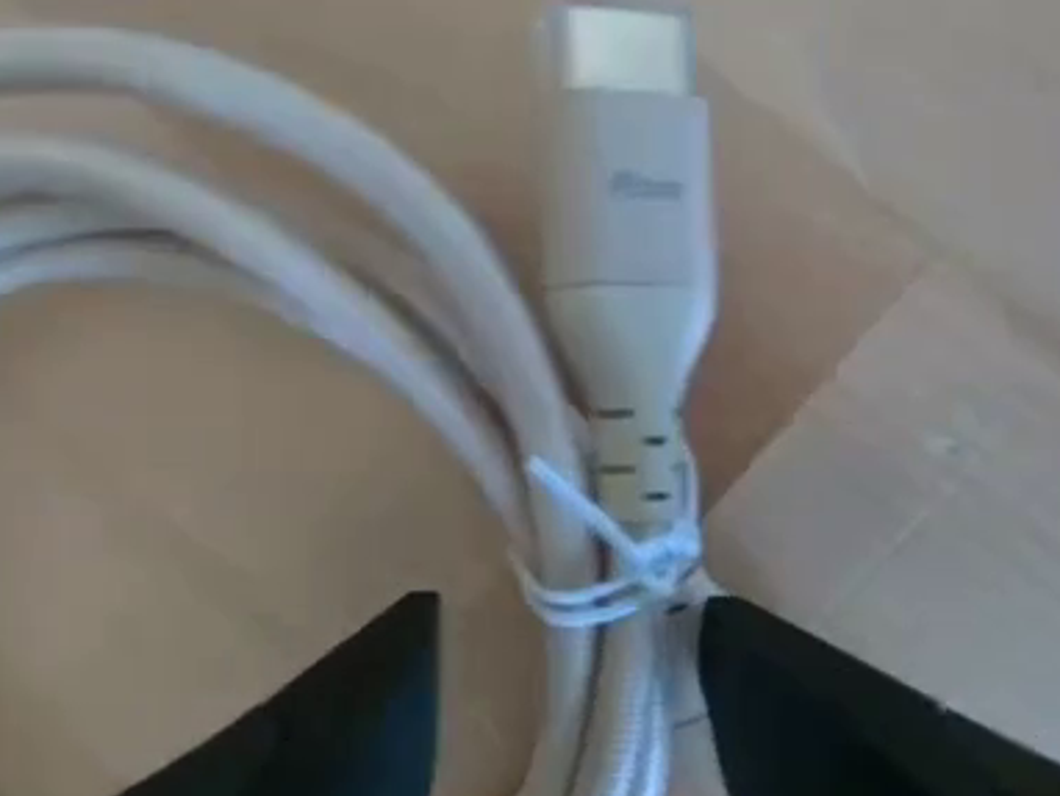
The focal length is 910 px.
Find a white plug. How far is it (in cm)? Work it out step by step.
Pixel: (628, 162)
Endpoints: (545, 269), (714, 269)
Size in the image = 714 - 545 = 169 px
Real size ≈ 1.7 cm
Distance = focal length × real size / size in the image = 910 × 1.7 / 169 = 9.2 cm
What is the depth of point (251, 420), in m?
0.119
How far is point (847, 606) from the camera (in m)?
0.110
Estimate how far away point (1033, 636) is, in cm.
10.6
